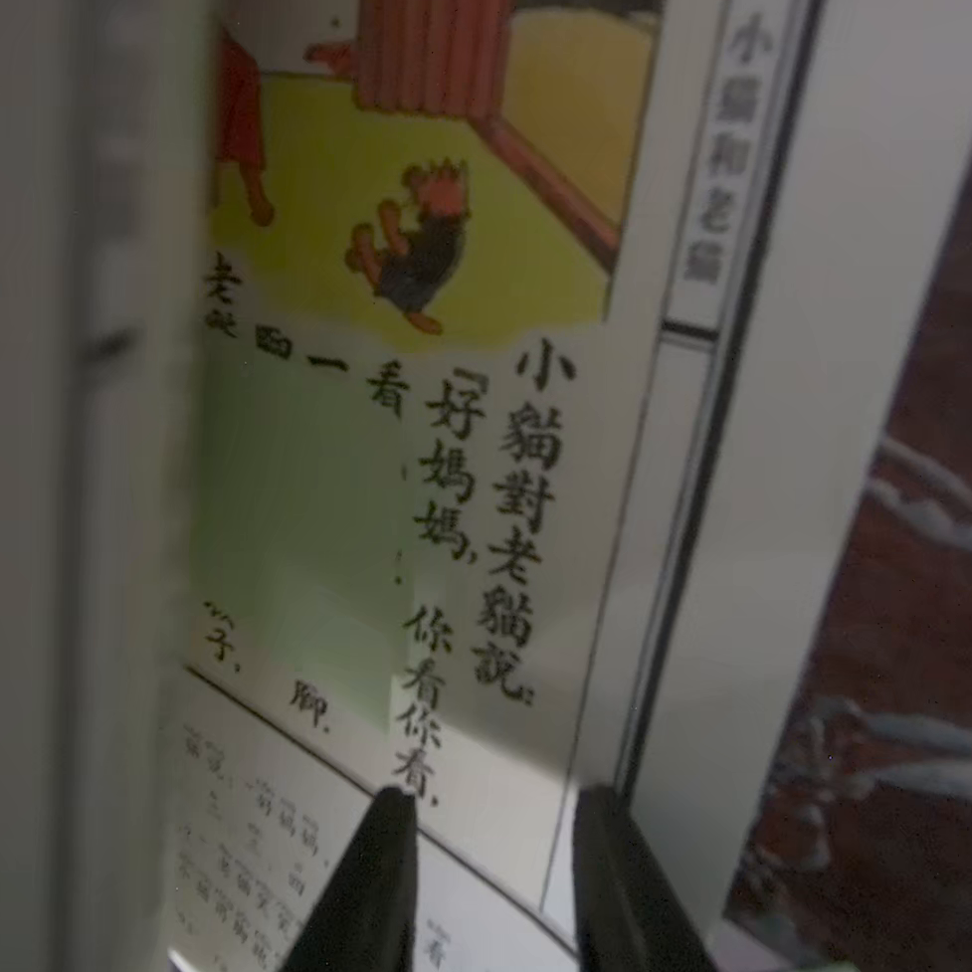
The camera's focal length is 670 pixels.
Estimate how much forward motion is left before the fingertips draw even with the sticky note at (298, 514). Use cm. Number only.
3.4
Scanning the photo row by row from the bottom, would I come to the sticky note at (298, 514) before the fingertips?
no
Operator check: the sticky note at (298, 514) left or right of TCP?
left
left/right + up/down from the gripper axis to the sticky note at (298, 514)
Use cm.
3.4 to the left and 2.6 up
